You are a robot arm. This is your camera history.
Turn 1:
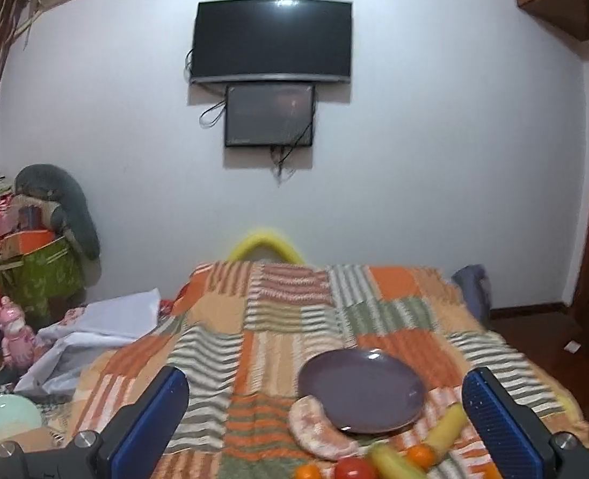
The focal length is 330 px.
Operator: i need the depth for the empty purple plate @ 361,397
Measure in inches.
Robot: 17.0 inches
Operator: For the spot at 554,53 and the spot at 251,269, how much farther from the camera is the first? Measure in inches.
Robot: 22.0 inches
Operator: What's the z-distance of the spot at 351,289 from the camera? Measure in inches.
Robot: 31.3 inches
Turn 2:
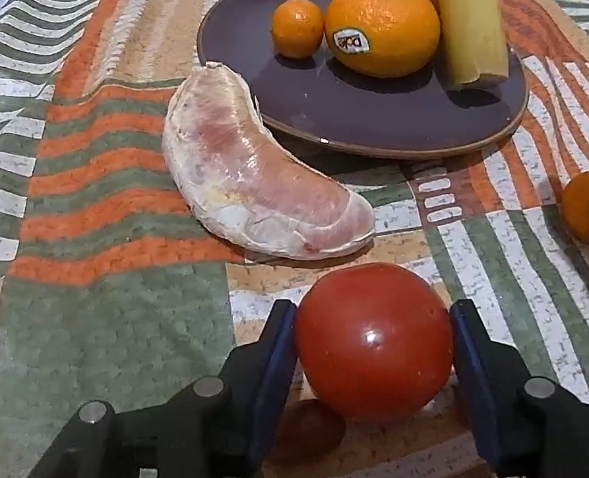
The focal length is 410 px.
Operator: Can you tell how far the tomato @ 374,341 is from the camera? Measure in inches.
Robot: 3.9 inches
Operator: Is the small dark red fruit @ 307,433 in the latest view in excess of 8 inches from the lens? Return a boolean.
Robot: False
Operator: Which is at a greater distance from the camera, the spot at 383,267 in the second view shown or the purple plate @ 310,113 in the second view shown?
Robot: The purple plate @ 310,113 in the second view shown
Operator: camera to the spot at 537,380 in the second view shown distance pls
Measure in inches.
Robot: 2.8 inches
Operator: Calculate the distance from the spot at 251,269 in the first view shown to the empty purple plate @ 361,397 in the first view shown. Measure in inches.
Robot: 18.6 inches
